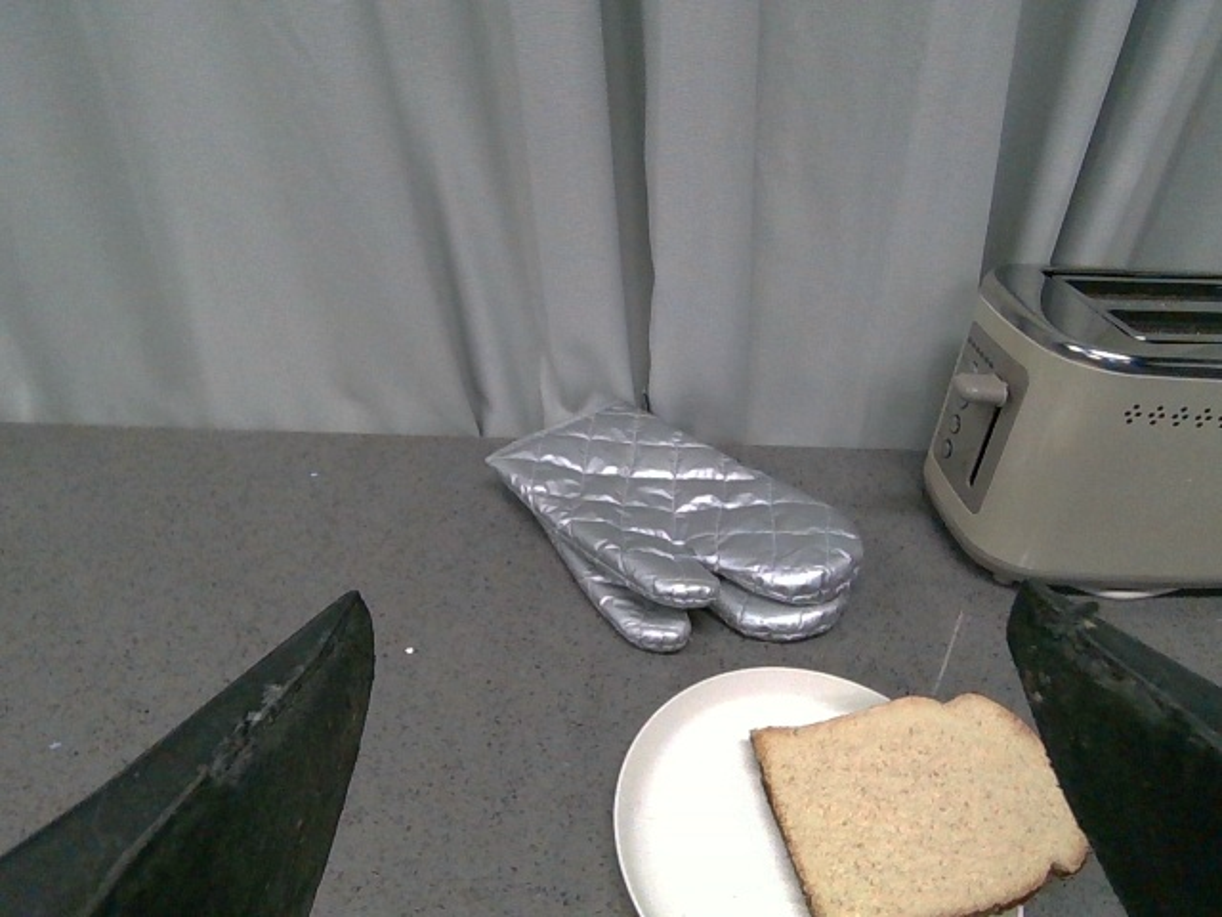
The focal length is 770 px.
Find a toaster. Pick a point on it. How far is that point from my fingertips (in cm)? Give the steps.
Where the fingertips would meet: pixel (687, 608), depth ~ 10.2 cm
Toaster: pixel (1075, 453), depth ~ 46.2 cm
Ahead = object depth - fingertip depth = 46.2 - 10.2 = 36.0 cm
Right of the fingertips ~ 27.4 cm
Down from the fingertips ~ -2.8 cm
Distance = sqrt(ahead**2 + right**2 + down**2) = sqrt(36.0**2 + 27.4**2 + (-2.8)**2) = 45.3 cm
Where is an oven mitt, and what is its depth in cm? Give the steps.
Location: (659, 514)
Opposite edges: (507, 447), (837, 616)
Size in pixels = sqrt((837 - 507)**2 + (616 - 447)**2) = 371 px
True size ~ 27.8 cm
Distance = focal length * true size / size in pixels = 770 * 27.8 / 371 = 57.7 cm
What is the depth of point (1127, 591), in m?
0.526
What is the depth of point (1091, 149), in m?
0.556
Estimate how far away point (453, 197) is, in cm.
59.4
